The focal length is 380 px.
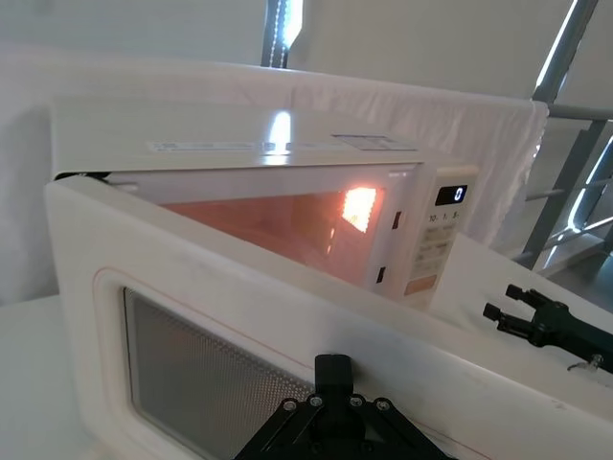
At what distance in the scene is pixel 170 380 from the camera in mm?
240

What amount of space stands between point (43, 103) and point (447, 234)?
0.531 metres

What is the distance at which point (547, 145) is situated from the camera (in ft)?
5.125

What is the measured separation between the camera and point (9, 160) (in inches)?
18.51

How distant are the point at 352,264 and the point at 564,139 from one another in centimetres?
159.6

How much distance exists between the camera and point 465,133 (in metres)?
1.000

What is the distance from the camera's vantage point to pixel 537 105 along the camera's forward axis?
1.150 m

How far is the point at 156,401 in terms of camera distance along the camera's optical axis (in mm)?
259

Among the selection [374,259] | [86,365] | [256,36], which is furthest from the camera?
[256,36]

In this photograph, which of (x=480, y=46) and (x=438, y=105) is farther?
(x=480, y=46)

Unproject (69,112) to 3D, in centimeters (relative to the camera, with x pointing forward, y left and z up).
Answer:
(38.1, 24.4, 11.9)

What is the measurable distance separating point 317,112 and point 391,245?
267 millimetres

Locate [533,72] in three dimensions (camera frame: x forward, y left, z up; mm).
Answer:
(1464, -869, 612)

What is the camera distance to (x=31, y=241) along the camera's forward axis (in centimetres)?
52.3

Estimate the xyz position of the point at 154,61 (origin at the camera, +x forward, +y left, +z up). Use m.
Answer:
(0.528, 0.217, 0.235)

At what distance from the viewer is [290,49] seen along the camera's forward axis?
0.894m

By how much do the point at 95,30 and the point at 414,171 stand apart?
2.024 feet

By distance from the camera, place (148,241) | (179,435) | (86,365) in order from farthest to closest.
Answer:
(86,365) > (179,435) > (148,241)

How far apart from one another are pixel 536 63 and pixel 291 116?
1365 millimetres

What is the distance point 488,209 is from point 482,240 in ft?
0.440

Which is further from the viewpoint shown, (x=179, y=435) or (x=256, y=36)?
(x=256, y=36)

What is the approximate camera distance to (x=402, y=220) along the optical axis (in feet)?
1.482

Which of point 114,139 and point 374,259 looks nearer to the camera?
point 114,139
